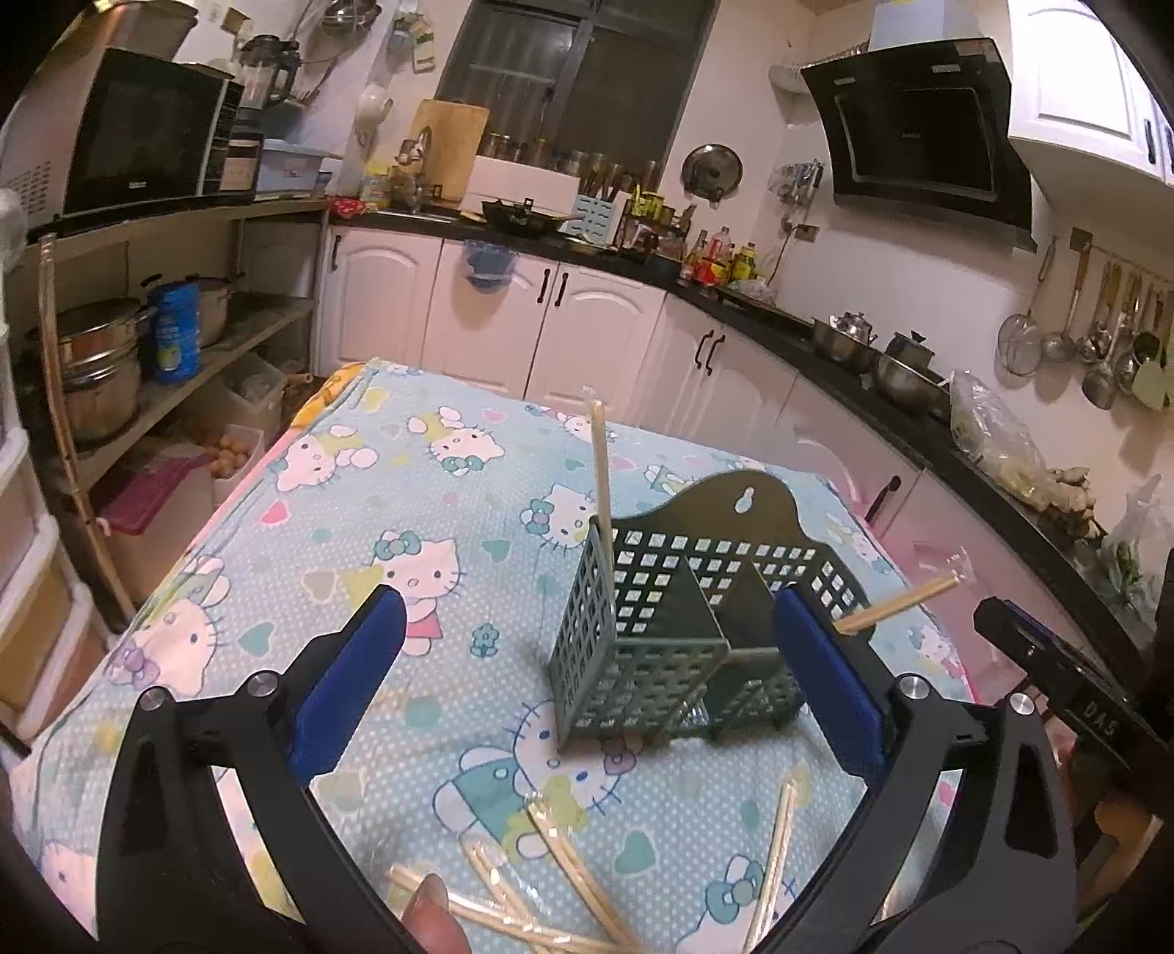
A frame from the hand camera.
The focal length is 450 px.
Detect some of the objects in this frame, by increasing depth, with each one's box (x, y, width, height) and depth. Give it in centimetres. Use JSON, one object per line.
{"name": "green plastic basket", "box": [548, 470, 319, 273], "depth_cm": 19.0}
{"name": "stainless steel pot", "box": [874, 354, 74, 62], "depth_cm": 62.8}
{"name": "stainless steel pot", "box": [812, 318, 66, 56], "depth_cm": 82.8}
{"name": "stainless steel pot", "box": [885, 332, 49, 36], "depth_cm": 95.2}
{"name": "stainless steel pot", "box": [828, 312, 47, 32], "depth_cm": 99.5}
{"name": "wooden cutting board", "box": [409, 99, 80, 101], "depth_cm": 147.2}
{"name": "metal pot lid", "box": [682, 144, 61, 58], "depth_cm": 173.0}

